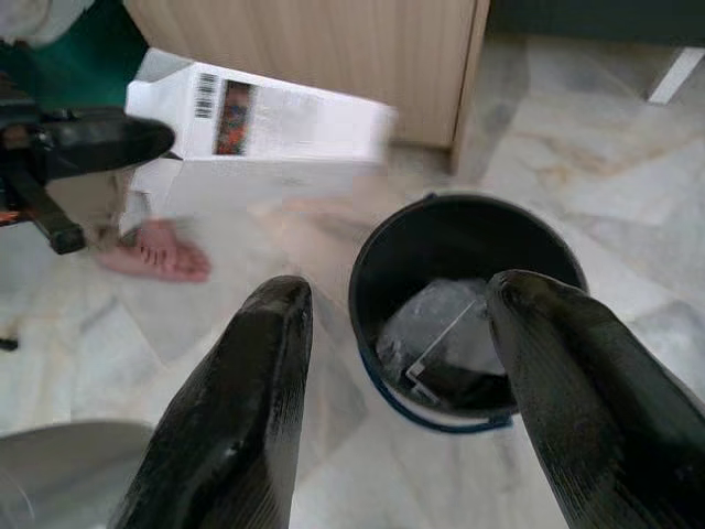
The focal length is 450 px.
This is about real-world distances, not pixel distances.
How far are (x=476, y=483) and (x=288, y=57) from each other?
783mm

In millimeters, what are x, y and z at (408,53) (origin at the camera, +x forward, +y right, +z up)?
(685, 94, 317)

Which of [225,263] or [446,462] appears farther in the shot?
[225,263]

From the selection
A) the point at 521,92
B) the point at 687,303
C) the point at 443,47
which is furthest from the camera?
the point at 521,92

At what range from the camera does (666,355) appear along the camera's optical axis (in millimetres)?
779

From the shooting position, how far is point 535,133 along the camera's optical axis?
950mm

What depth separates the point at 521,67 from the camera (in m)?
1.01

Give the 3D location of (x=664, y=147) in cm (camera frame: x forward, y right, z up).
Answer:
(90.2, 64.8, 22.9)

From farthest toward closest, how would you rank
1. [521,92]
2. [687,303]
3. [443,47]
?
[521,92]
[687,303]
[443,47]

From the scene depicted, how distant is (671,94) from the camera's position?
3.003 ft

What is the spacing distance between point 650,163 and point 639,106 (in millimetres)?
137

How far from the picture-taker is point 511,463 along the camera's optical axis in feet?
2.44

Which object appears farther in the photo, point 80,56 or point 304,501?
point 80,56

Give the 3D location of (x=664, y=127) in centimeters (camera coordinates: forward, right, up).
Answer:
(91.4, 65.7, 27.3)

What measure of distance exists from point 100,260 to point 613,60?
1169 millimetres

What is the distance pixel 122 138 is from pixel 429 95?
24.05 inches

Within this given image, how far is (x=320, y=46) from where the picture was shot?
0.72 metres

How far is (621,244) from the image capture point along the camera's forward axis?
0.85 m

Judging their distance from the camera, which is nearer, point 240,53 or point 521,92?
point 240,53

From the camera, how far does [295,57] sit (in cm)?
75.7

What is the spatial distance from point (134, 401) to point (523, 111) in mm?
1001

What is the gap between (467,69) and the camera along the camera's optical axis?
0.68m

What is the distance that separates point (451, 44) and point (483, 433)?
2.061 feet
